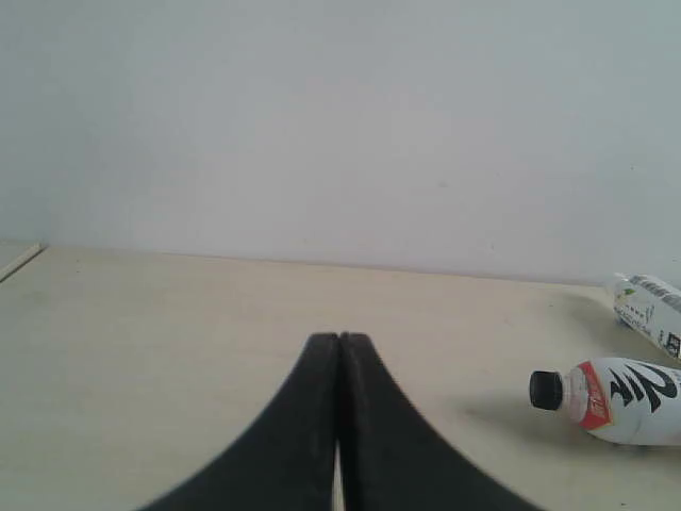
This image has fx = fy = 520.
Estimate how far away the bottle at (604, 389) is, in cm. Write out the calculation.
Real span: about 6.1 cm
Endpoints: (604, 358), (604, 439)
Apparent span = 439 - 358 = 81 px
Depth = focal length * real span / apparent span = 520 * 6.1 / 81 = 39.2 cm
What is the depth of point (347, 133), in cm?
64.0
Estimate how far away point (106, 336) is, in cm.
53.1
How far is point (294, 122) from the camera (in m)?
0.635
